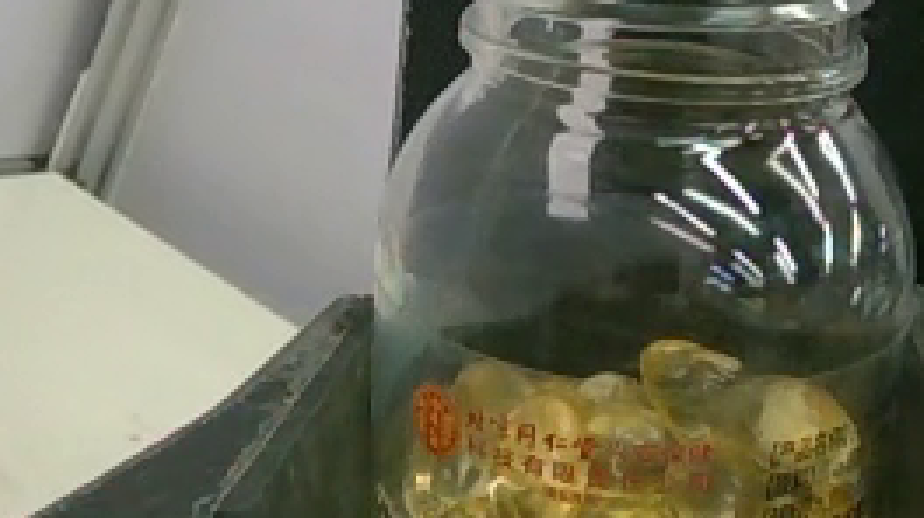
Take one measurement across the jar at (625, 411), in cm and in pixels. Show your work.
Actual size ≈ 4.4 cm
Endpoints: (375, 404), (879, 420)
Size in the image = √((879 - 375)² + (420 - 404)²) = 504 px
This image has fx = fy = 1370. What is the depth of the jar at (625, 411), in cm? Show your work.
Distance from the camera = focal length × actual size / size in the image = 1370 × 4.4 / 504 = 12.0 cm
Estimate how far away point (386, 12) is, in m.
0.86
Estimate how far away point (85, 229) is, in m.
0.82
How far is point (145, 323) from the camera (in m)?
0.75
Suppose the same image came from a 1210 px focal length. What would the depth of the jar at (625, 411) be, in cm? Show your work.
Distance from the camera = focal length × actual size / size in the image = 1210 × 4.4 / 504 = 10.6 cm
